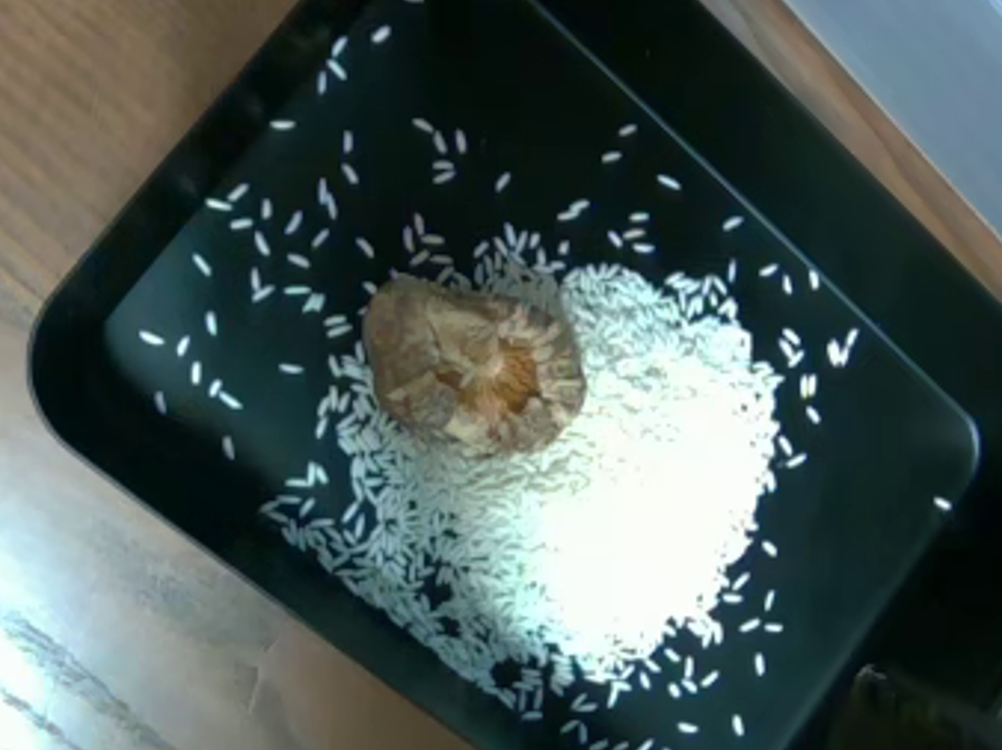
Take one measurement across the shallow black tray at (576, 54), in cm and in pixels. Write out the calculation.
Actual size ≈ 28.3 cm
Edges: (230, 91), (995, 686)
Size in the image = √((995 - 230)² + (686 - 91)²) = 969 px
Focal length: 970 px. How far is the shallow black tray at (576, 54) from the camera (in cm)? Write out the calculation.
Depth = focal length · actual size / size in the image = 970 · 28.3 / 969 = 28.3 cm
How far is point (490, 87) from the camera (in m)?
0.276
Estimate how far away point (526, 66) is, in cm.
27.8
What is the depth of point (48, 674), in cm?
25.9
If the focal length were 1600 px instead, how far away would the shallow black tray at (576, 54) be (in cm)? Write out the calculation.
Depth = focal length · actual size / size in the image = 1600 · 28.3 / 969 = 46.7 cm
